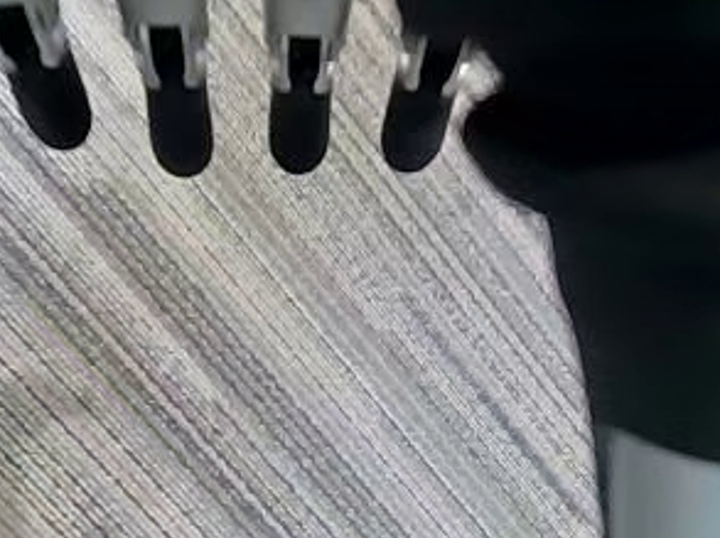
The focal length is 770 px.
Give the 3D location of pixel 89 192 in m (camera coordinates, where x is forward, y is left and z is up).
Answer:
(0.417, 0.145, 0.040)

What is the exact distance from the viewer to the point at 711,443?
0.074 meters

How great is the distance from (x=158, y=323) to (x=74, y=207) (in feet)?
0.243

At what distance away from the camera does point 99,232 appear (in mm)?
413

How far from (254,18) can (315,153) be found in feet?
1.071

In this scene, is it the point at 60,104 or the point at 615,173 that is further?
the point at 60,104

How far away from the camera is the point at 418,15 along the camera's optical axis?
0.247ft

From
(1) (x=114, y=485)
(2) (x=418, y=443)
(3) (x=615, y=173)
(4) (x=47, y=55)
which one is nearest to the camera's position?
(3) (x=615, y=173)

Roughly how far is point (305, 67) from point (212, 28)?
0.339m

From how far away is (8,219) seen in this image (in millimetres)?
392

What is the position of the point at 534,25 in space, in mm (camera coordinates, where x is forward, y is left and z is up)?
(66, -13, 18)

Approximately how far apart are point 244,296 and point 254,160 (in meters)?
0.081

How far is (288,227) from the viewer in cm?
46.5

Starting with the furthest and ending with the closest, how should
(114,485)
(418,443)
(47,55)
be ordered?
(418,443)
(114,485)
(47,55)

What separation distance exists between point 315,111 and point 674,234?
0.423 feet

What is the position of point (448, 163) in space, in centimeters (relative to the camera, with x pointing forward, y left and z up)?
(53.1, -5.5, 6.4)

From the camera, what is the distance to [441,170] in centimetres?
52.7

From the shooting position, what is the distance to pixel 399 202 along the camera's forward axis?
0.504m

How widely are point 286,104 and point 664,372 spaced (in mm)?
126

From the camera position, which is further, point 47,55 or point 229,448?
point 229,448

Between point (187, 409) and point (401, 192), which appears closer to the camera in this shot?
point (187, 409)

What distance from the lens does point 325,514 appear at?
41.9 centimetres

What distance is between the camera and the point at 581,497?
50.0 cm
